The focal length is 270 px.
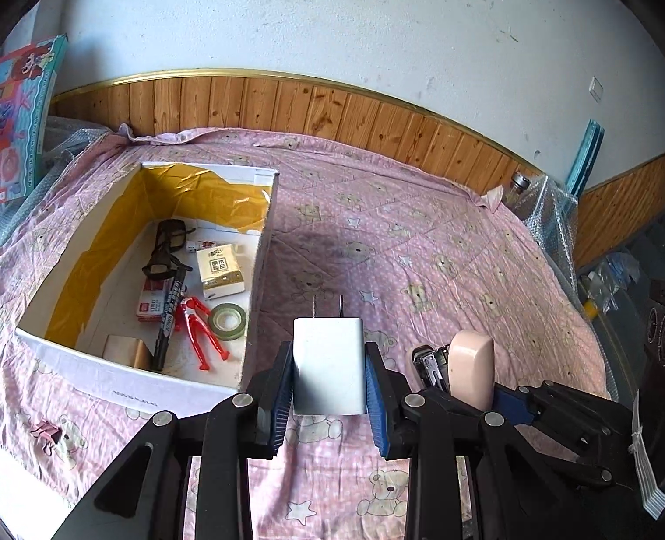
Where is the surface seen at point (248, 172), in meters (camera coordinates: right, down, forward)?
(-0.118, -0.139, 0.351)

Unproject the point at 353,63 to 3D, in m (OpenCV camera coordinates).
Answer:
(0.057, -0.538, 0.547)

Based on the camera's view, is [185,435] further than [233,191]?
No

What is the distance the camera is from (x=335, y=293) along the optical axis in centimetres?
38.4

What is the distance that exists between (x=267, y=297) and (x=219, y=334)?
8.6 centimetres

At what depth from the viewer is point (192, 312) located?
0.285 meters

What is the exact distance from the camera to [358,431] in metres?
0.249

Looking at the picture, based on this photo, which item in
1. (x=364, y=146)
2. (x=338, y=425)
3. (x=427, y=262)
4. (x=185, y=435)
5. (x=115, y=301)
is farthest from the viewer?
(x=364, y=146)

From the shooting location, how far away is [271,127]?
2.153 feet

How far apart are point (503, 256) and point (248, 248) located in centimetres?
61.4

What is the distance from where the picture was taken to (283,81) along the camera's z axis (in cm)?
56.6

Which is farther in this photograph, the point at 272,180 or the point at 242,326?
the point at 272,180

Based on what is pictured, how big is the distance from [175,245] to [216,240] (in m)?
0.066

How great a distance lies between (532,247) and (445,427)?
2.804ft

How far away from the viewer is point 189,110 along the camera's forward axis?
57.8 cm

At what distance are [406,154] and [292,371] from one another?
30.74 inches

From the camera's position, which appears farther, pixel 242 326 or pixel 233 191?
pixel 233 191

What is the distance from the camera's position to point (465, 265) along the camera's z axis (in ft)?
1.721

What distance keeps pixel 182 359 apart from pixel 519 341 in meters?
0.540

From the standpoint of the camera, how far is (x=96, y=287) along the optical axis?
24.0cm

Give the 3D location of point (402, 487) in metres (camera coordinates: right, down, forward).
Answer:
(0.074, 0.224, 0.204)

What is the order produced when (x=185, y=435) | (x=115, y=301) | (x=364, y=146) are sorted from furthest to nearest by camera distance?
(x=364, y=146) → (x=115, y=301) → (x=185, y=435)

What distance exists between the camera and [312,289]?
0.378 m
